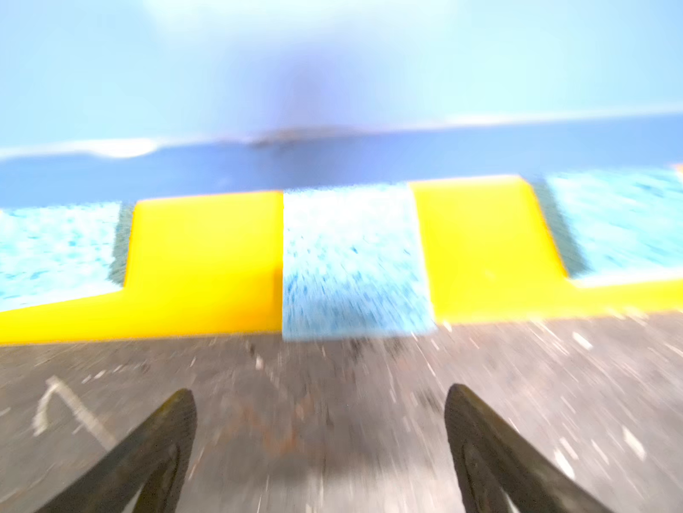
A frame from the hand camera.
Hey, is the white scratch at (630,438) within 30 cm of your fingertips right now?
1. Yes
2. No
1
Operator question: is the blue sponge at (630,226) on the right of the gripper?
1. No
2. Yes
2
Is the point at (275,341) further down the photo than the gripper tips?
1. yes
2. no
2
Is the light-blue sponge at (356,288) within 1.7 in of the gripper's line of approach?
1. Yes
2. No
1
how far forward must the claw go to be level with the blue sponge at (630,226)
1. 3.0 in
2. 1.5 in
1
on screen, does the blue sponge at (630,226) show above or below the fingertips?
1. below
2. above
2
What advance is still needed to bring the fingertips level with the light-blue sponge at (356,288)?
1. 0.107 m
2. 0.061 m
2
